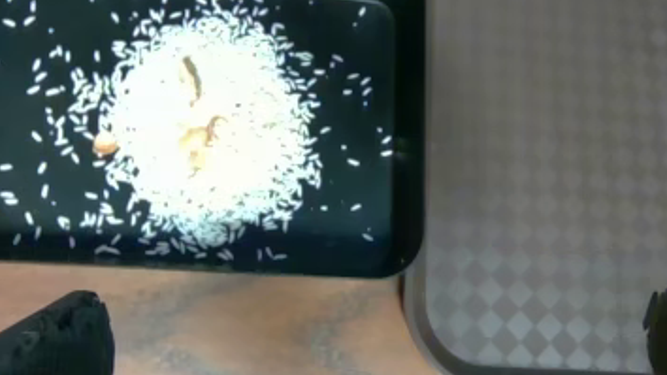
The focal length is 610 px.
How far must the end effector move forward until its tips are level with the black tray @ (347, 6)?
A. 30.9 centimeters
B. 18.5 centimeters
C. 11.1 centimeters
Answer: A
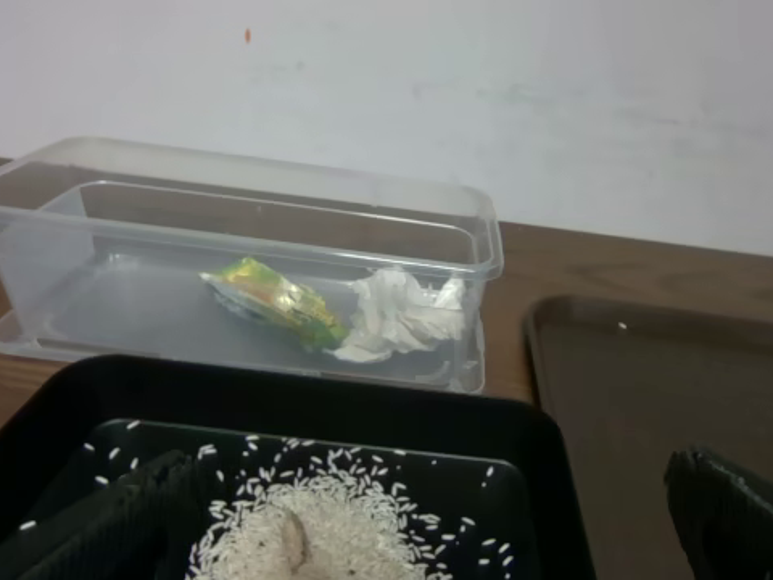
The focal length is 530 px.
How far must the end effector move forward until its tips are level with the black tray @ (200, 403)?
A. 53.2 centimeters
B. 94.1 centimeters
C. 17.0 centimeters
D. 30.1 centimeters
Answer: C
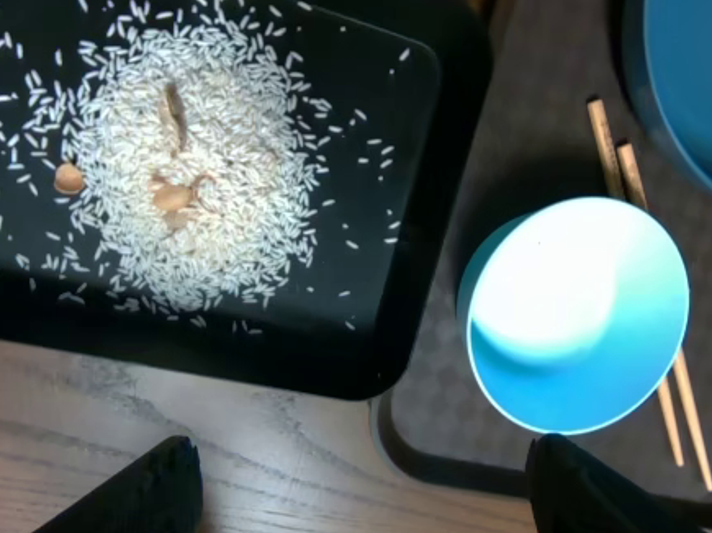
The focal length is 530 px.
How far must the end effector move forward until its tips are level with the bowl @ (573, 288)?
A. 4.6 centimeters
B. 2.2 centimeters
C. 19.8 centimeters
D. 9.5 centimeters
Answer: C
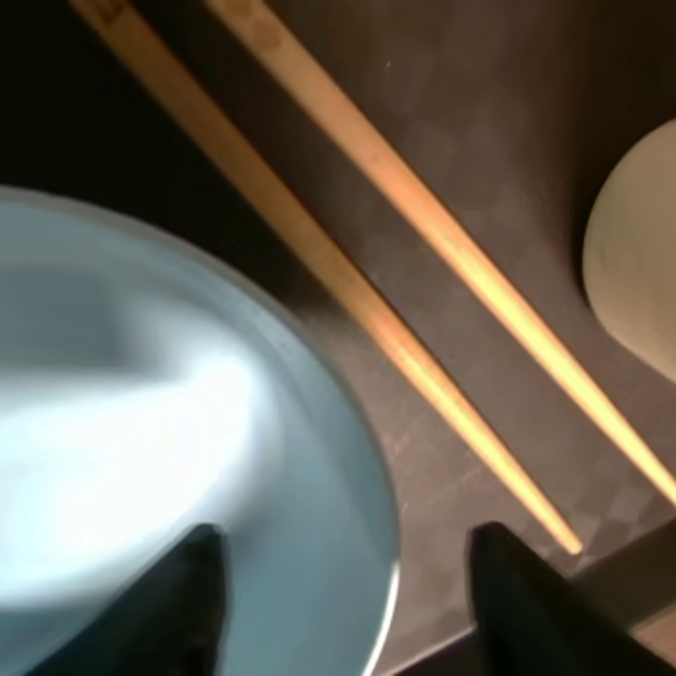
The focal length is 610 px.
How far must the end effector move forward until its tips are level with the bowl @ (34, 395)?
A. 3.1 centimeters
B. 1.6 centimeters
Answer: A
